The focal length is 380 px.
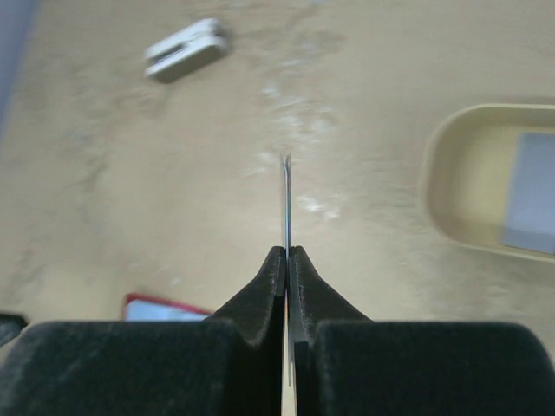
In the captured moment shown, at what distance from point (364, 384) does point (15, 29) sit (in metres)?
0.876

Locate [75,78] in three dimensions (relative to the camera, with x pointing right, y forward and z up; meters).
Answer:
(-0.305, 0.580, 0.196)

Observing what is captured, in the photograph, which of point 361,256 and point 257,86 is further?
point 257,86

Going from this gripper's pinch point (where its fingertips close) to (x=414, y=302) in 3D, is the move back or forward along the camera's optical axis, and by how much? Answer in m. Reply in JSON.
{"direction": "forward", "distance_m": 0.151}

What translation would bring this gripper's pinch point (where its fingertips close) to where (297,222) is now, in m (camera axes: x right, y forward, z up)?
(0.016, 0.213, 0.004)

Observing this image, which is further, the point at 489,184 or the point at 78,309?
the point at 78,309

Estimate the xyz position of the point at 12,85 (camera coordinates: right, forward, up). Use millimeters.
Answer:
(-486, 706, 225)

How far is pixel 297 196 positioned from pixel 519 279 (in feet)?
0.650

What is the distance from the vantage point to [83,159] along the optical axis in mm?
541

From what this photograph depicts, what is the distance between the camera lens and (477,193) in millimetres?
286

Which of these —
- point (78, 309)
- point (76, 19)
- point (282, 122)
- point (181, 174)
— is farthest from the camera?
point (76, 19)

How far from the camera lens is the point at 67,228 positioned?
53.8 cm

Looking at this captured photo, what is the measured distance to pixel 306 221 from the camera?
0.358 meters

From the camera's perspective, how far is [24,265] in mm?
576

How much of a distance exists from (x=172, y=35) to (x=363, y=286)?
0.392 metres

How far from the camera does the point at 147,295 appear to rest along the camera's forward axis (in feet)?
1.455

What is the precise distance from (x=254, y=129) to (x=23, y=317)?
0.288 metres

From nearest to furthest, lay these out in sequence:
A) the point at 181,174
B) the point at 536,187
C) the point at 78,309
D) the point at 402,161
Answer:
the point at 536,187 → the point at 402,161 → the point at 181,174 → the point at 78,309

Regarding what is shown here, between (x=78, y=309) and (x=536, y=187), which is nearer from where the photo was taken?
(x=536, y=187)

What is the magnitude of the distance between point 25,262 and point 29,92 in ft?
0.930

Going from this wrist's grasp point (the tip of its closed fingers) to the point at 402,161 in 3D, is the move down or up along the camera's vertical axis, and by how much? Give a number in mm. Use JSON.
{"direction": "up", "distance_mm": 58}

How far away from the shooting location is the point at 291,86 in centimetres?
38.7

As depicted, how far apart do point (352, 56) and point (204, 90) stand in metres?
0.180

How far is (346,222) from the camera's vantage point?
338 millimetres

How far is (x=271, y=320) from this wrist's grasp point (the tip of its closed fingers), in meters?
0.073

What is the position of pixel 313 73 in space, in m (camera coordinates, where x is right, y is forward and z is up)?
(0.036, 0.377, 0.134)

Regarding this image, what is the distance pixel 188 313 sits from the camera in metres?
0.409
